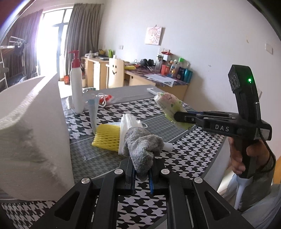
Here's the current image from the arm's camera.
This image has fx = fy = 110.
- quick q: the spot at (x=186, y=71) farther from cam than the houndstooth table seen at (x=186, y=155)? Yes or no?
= Yes
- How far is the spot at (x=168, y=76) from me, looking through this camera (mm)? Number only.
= 1058
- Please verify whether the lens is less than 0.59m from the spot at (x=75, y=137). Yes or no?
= Yes
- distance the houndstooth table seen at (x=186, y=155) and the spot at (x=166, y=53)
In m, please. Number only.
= 1.281
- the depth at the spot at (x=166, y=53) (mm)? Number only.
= 1105
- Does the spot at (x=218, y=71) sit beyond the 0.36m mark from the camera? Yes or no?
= Yes
